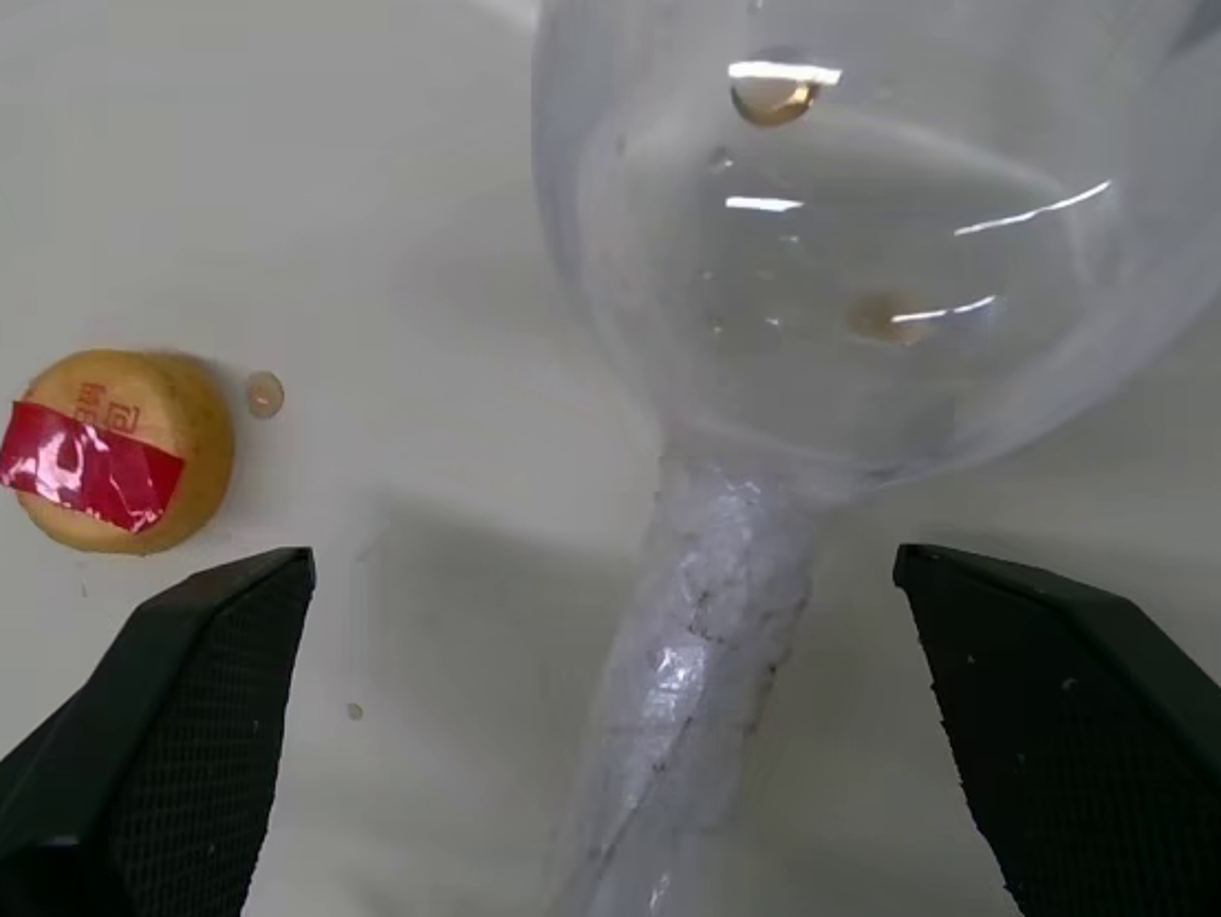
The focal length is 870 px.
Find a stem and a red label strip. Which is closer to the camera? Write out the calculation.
Stem: at (699, 651), depth ≈ 10.1 cm
Red label strip: at (82, 468), depth ≈ 13.1 cm
Comparison: 10.1 < 13.1
Answer: stem
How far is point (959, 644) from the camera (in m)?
0.089
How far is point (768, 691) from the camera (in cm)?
10.1
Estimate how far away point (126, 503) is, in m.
0.130
